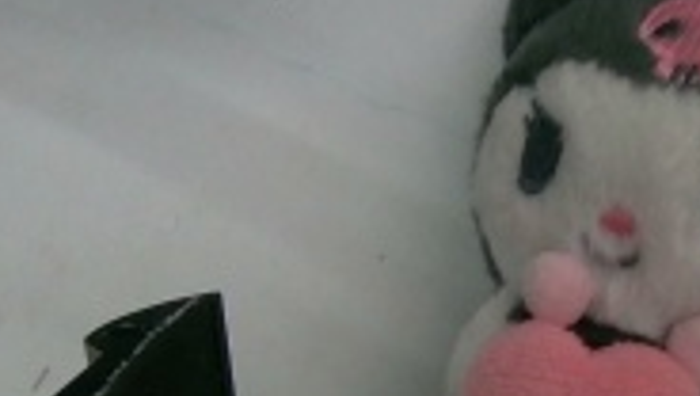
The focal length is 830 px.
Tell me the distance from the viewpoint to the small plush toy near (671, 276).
approximately 98 mm
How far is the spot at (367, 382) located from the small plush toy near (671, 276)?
approximately 69 mm
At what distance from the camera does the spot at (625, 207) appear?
approximately 101 mm
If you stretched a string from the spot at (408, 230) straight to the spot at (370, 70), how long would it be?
approximately 34 mm
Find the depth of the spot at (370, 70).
approximately 170 mm
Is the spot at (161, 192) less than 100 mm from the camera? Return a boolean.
false
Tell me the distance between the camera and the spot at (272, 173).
approximately 168 mm
